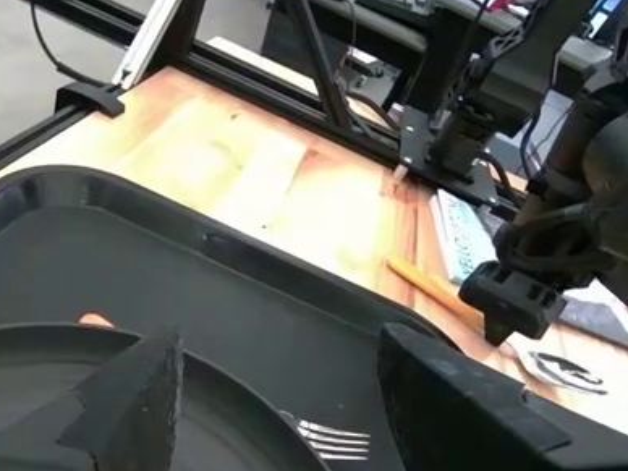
From the hand's current position, the silver fork is to the right.
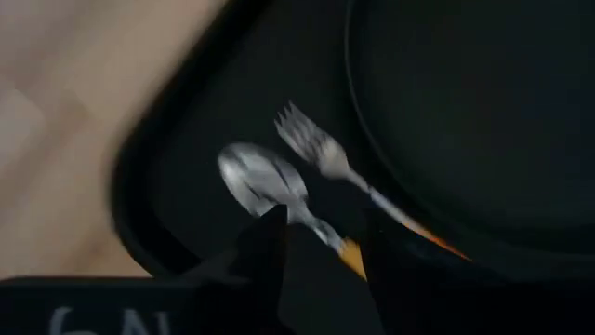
From the hand's current position, the spoon is to the left.
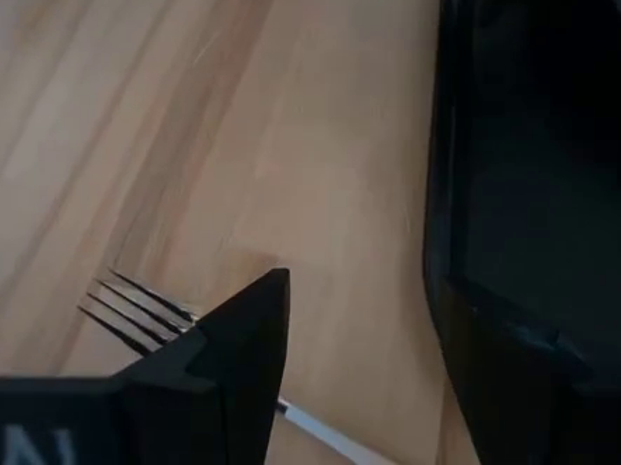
From the hand's current position, the fork is to the left.
